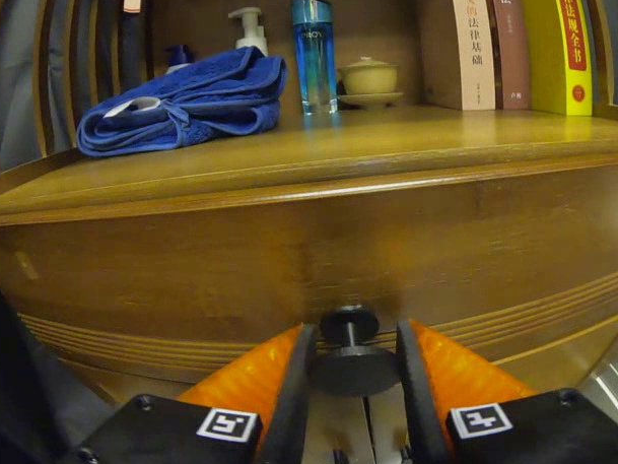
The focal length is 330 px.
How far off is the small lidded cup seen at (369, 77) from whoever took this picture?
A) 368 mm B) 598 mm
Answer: A) 368 mm
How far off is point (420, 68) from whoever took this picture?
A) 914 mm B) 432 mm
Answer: B) 432 mm
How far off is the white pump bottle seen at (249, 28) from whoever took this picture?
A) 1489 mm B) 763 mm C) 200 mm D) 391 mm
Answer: D) 391 mm
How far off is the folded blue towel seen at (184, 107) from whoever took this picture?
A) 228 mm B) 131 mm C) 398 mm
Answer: A) 228 mm
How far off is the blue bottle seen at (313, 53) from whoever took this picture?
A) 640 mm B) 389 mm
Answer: B) 389 mm
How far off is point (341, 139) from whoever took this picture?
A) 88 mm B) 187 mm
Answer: B) 187 mm
